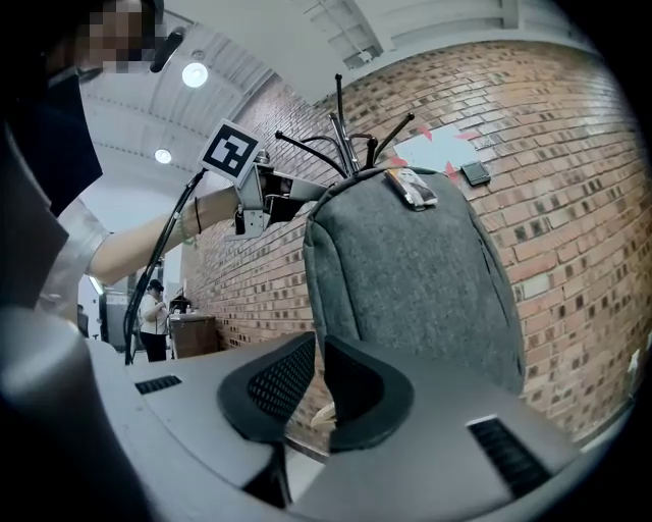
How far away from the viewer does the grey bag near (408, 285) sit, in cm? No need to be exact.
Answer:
12cm
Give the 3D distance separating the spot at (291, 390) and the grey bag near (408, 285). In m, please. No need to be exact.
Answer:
0.12m
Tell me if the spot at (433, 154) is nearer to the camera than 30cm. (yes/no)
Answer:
no
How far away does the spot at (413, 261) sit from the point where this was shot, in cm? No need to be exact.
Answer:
13cm
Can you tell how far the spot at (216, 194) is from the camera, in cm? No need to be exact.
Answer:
17cm
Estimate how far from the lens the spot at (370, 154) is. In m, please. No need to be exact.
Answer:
0.25m
